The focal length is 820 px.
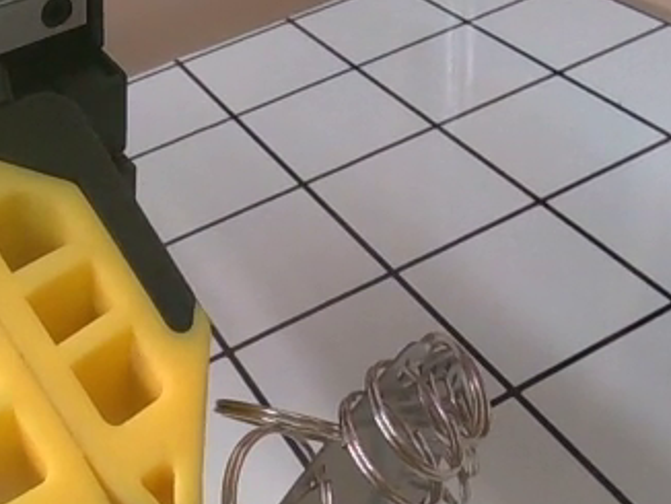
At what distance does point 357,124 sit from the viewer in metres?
0.560

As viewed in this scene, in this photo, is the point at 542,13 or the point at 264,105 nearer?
the point at 264,105

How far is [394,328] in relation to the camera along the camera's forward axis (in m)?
0.417

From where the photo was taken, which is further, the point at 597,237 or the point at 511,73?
the point at 511,73

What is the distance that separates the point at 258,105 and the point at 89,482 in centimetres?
51.1

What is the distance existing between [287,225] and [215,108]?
15.0 cm

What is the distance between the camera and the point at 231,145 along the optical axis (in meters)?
0.556

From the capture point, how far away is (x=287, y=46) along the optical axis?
653 mm

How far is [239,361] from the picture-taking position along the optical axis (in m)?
0.407

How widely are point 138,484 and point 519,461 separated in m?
0.279

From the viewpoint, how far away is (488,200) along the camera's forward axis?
487 millimetres

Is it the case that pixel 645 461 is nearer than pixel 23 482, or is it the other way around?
pixel 23 482

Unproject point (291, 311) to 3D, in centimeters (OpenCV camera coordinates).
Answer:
(-2.4, 3.2, 43.2)

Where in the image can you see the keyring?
[425,428]

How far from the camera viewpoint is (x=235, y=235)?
0.483 metres

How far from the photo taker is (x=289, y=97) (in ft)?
1.950

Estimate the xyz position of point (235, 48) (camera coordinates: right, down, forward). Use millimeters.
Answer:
(-80, -161, 659)

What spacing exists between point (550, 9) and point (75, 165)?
1.971 ft
